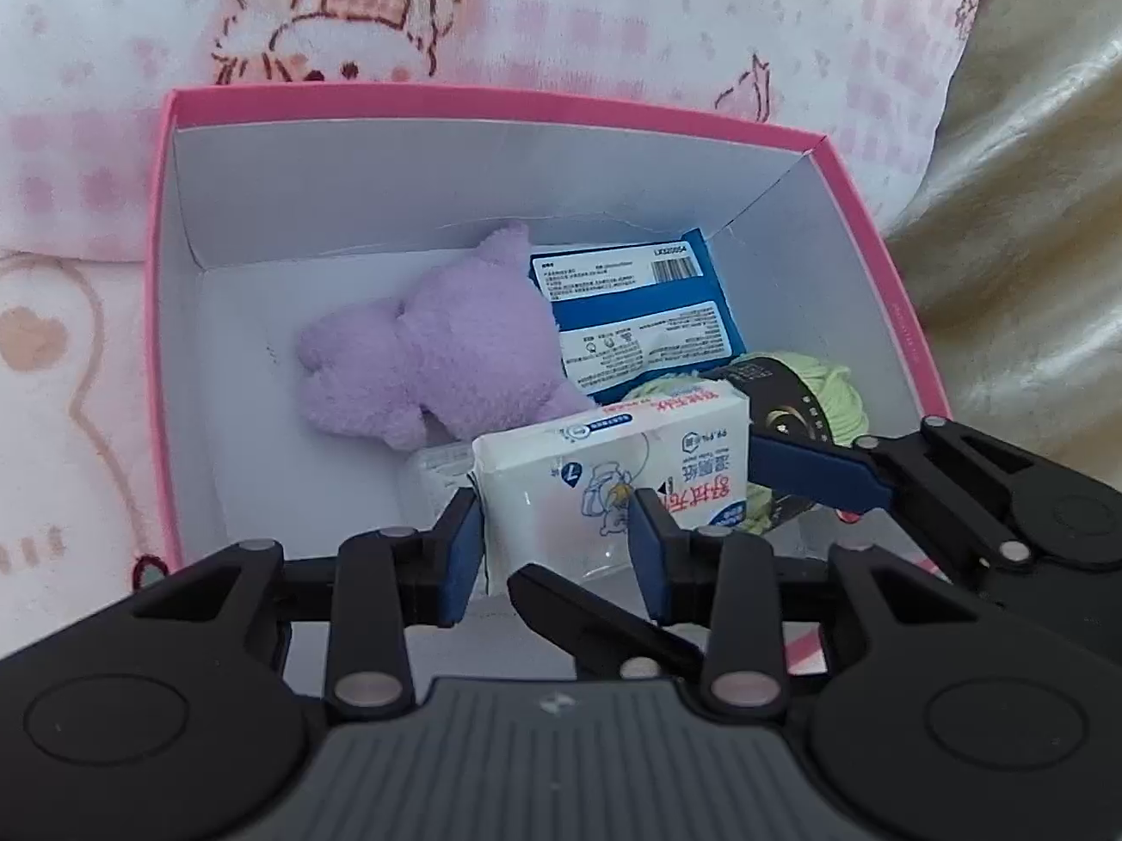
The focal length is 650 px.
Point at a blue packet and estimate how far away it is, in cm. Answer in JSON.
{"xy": [640, 314], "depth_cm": 30.6}
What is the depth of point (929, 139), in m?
0.40
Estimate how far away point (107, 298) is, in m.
0.22
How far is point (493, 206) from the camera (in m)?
0.27
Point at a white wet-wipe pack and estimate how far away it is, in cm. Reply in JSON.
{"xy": [554, 484], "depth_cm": 15.0}
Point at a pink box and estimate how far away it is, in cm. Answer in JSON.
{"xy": [300, 201], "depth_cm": 22.7}
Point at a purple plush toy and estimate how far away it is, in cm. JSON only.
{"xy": [468, 348], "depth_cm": 23.3}
